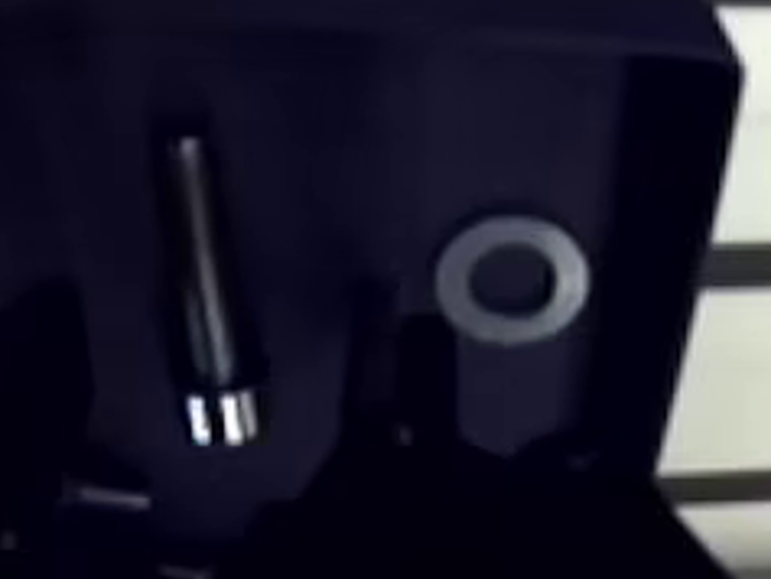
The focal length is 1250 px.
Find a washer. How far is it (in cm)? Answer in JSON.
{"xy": [509, 232], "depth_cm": 18.5}
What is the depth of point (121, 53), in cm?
17.4
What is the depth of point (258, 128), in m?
0.180
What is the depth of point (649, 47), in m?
0.146
